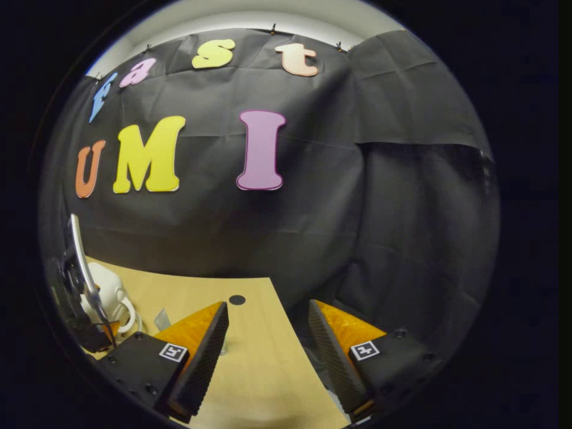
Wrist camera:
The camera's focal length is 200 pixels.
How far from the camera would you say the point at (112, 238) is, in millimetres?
582 millimetres
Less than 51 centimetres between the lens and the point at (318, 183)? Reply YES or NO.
NO
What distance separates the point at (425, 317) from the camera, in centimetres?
52.0 centimetres
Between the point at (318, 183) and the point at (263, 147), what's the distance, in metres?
0.271 metres
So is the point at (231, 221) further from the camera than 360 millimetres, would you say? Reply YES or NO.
YES
